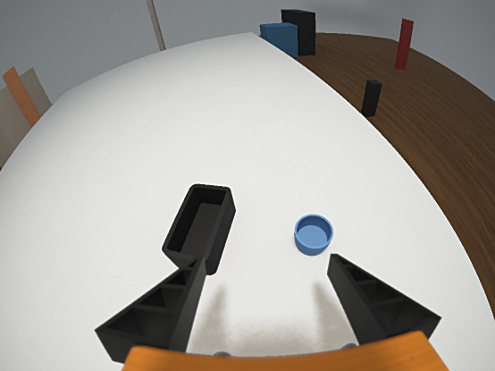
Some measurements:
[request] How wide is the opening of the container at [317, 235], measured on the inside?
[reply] 0.03 metres
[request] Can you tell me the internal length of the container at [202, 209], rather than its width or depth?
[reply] 0.07 metres
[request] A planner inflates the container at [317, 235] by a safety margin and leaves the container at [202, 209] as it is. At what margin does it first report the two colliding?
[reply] 0.06 metres
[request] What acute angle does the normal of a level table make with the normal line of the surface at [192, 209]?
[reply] 89°
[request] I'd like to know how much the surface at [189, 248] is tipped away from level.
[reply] 0°
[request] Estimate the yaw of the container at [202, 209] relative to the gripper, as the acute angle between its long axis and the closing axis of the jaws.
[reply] 77°
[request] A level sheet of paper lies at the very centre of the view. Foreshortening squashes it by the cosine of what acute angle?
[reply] 42°
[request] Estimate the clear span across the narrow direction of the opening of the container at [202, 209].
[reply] 0.03 metres
